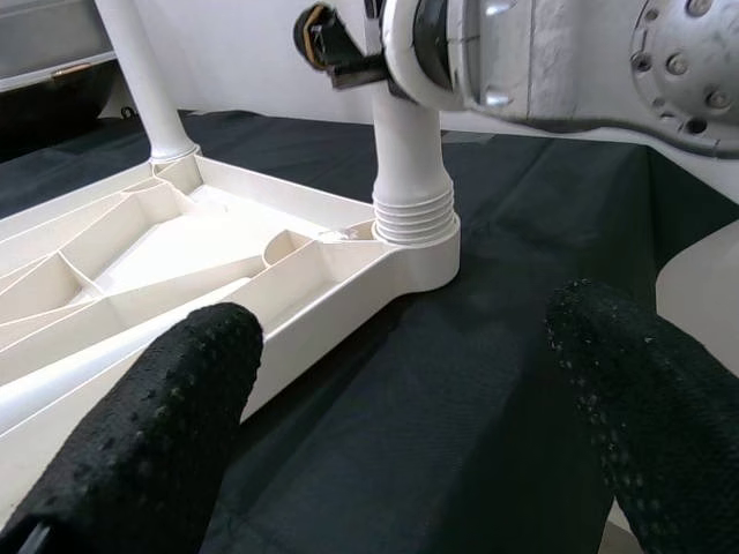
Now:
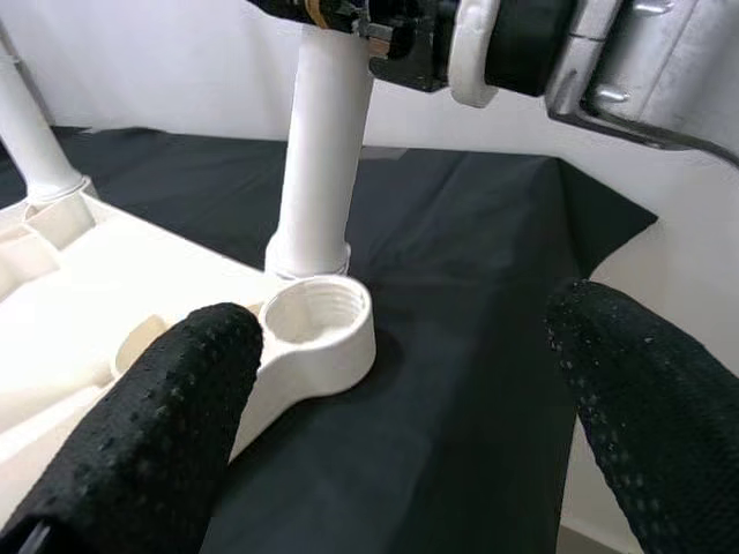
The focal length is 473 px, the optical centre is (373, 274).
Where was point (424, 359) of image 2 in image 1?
[510, 308]
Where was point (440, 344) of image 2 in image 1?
[526, 297]
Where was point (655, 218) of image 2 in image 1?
out of view
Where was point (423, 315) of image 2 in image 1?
[509, 273]
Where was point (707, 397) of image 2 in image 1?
on the gripper
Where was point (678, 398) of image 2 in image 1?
on the gripper
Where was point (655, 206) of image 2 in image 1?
out of view
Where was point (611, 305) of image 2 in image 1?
on the gripper
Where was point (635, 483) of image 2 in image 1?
on the gripper
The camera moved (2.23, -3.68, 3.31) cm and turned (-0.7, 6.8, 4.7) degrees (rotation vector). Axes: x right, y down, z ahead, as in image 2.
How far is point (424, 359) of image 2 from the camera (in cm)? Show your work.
In image 1: (510, 308)
Lens distortion: small
With the camera's turn undone = (510, 308) rotated by (0.7, -6.8, -4.7) degrees = (453, 293)
Disparity in y = 293 - 359 = -66 px
Pixels from centre = 293 - 274 = 19 px
Depth = (focal length · move down - pixels from centre · move ahead) / disparity = (473 · (-3.68) - 19 · 3.31) / (-66) = (-1740.64 - 62.89) / (-66) = -1803.53 / (-66) = 27.3 cm
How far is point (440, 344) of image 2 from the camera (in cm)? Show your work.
In image 1: (526, 297)
Lens distortion: small
With the camera's turn undone = (526, 297) rotated by (0.7, -6.8, -4.7) degrees = (467, 281)
Disparity in y = 281 - 344 = -63 px
Pixels from centre = 281 - 274 = 7 px
Depth = (focal length · move down - pixels from centre · move ahead) / disparity = (473 · (-3.68) - 7 · 3.31) / (-63) = (-1740.64 - 23.17) / (-63) = -1763.81 / (-63) = 28.0 cm
